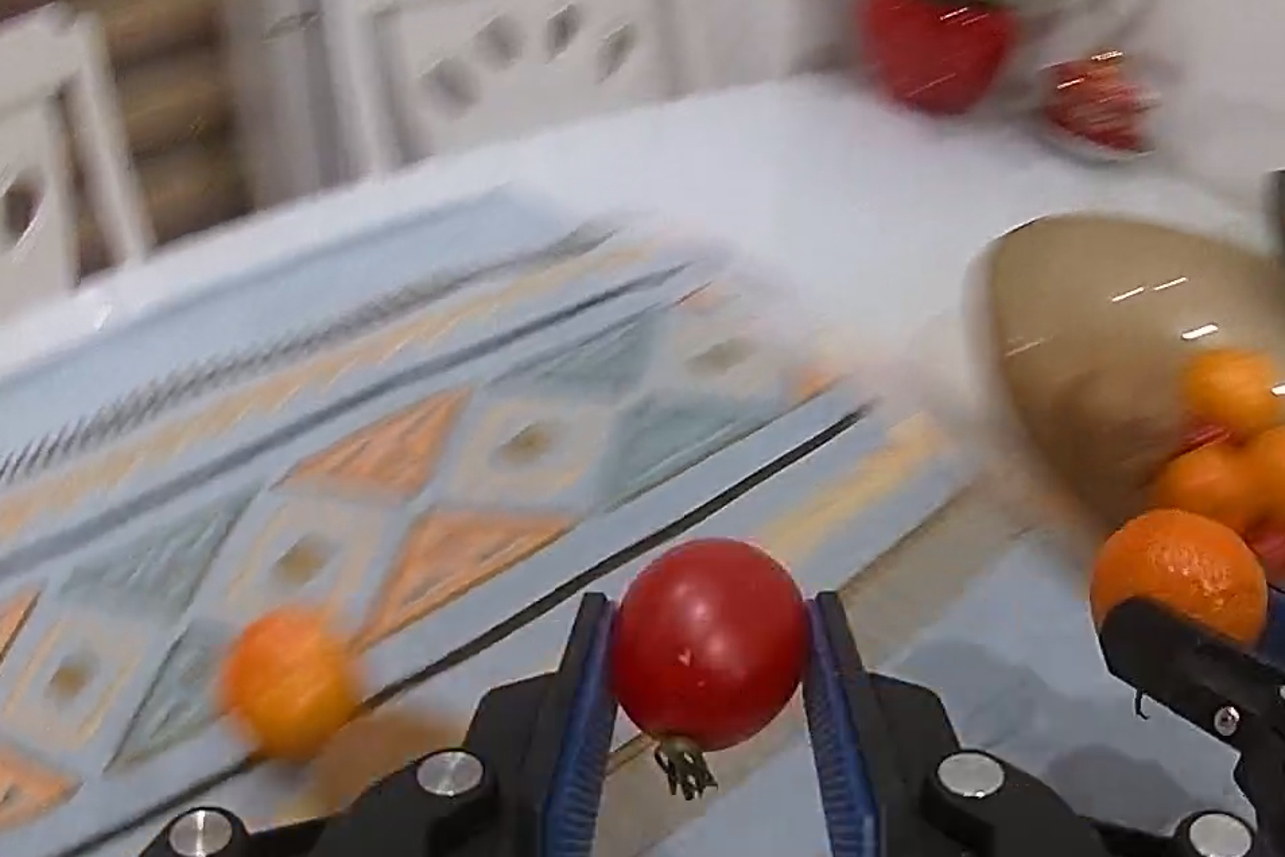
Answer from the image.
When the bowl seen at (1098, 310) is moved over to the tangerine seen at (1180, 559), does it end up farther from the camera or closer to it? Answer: closer
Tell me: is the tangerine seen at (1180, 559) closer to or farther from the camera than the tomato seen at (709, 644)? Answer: farther
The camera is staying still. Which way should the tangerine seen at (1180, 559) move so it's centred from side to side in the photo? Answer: left
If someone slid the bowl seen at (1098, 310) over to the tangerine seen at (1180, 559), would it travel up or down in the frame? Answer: down
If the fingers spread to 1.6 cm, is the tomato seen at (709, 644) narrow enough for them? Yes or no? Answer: No
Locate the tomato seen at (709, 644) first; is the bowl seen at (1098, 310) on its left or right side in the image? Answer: right
